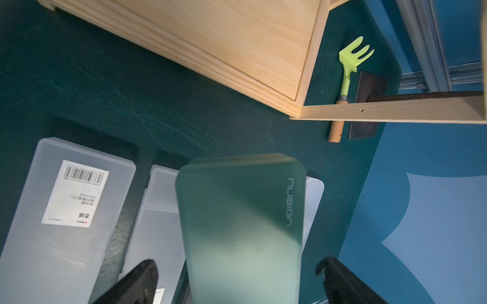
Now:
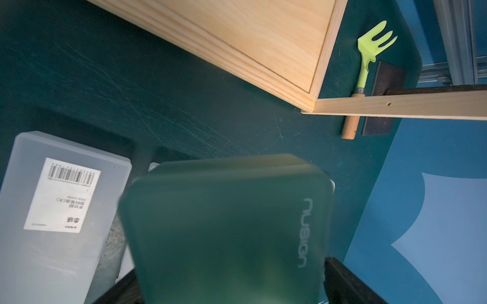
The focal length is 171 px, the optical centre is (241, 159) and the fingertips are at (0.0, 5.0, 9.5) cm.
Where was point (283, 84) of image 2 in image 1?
[271, 93]
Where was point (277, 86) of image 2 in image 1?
[266, 95]
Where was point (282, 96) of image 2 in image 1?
[270, 104]
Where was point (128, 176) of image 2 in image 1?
[133, 176]
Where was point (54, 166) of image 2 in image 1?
[69, 167]
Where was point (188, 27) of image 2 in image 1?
[186, 47]
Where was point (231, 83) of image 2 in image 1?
[224, 94]
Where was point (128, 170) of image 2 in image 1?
[133, 171]
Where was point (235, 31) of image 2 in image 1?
[227, 48]
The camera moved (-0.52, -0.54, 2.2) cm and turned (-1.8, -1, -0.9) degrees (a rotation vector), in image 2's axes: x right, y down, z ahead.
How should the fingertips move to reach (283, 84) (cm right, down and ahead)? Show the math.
Match in image 1: (271, 93)
Lens distortion: small
Without the rotation = (271, 93) rotated by (1.8, 1, 0.9) degrees = (276, 87)
Shift in x = 276 − 283 = -7 px, too small to triangulate
Depth ≈ 21.3 cm
Right of the camera ≈ 5.3 cm
Down from the camera ≈ -8.9 cm
Offset = (right, down, depth) − fingertips = (5.3, -8.9, 21.3) − (0.0, 5.0, 9.5) = (5.3, -13.9, 11.8) cm
Is that point where the fingertips would close? no
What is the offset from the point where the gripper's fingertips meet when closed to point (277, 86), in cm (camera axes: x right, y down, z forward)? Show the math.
Match in image 1: (266, 95)
Lens distortion: small
Without the rotation = (266, 95) rotated by (1.8, 1, 0.9) degrees = (270, 89)
Shift in x = 270 − 277 = -7 px, too small to triangulate
Depth ≈ 20.9 cm
Right of the camera ≈ 4.5 cm
Down from the camera ≈ -8.5 cm
Offset = (right, down, depth) − fingertips = (4.5, -8.5, 20.9) − (0.0, 5.0, 9.5) = (4.5, -13.5, 11.4) cm
Is that point where the fingertips would close? no
